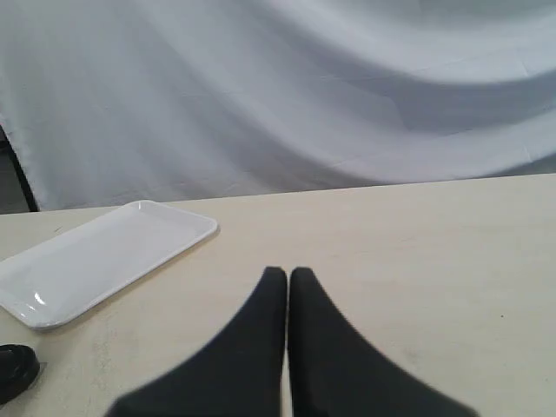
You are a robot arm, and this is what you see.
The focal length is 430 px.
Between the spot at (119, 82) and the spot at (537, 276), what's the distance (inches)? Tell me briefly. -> The distance is about 39.0 inches.
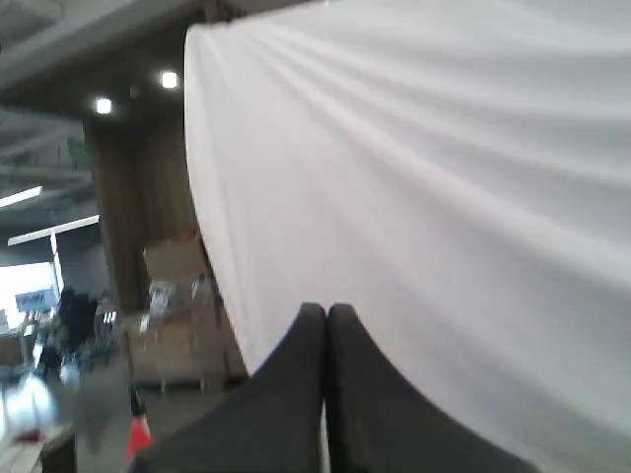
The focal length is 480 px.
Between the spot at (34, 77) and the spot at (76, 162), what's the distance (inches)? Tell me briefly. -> The distance is about 49.3 inches.
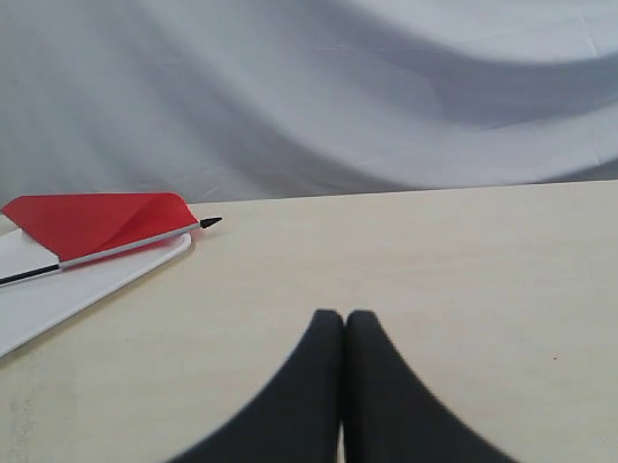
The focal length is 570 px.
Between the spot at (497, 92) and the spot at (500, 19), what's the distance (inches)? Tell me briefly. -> The distance is about 5.8 inches.
